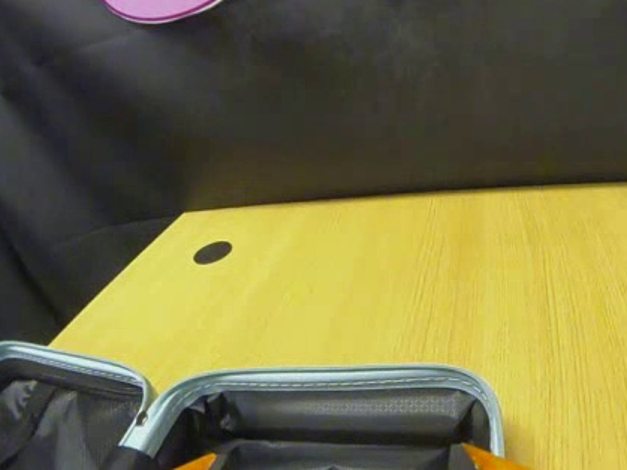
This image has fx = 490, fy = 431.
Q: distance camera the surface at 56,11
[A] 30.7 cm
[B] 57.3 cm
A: [B]
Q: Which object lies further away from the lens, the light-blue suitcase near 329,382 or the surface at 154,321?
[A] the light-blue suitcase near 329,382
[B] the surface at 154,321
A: [B]
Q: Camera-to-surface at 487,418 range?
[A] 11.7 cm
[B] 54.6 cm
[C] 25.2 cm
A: [C]
